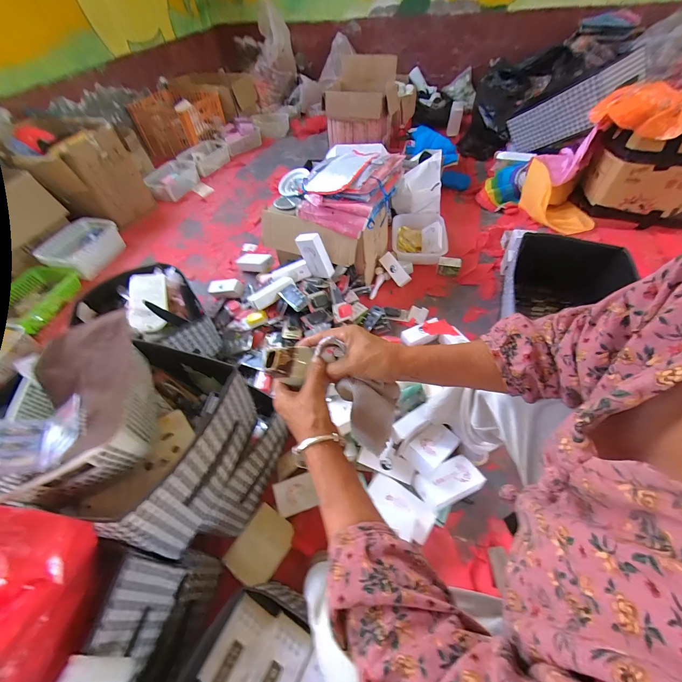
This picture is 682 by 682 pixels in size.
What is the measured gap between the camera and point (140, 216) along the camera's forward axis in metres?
1.591

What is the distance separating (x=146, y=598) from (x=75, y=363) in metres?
0.394

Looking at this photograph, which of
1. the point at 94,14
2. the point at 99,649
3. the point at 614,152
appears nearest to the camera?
the point at 99,649

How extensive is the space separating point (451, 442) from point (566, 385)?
1.534 feet

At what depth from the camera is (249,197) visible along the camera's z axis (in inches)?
64.30

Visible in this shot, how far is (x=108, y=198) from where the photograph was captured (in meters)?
1.410

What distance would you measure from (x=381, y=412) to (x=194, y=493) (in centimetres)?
36.4

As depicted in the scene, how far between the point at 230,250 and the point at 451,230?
0.971m

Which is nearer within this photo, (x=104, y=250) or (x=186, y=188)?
(x=104, y=250)

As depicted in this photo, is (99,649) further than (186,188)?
No

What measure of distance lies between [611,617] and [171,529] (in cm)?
54.2

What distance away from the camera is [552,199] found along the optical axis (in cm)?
134.6

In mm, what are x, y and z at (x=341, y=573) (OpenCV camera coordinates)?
(1, 179, 229)

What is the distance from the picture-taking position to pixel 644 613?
0.124m

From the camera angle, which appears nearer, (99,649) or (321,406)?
(321,406)

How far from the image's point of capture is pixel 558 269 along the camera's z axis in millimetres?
996

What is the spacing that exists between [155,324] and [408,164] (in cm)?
120.1

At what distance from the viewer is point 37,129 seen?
1.255 metres

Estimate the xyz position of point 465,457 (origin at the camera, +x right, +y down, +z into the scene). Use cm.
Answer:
(30.2, 28.2, 72.6)

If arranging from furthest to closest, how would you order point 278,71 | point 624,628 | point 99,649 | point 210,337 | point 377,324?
point 278,71 → point 377,324 → point 210,337 → point 99,649 → point 624,628

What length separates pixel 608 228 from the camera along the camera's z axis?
50.15 inches

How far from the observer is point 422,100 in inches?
82.73

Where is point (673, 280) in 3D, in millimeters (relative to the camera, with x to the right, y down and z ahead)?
(222, -41, 200)
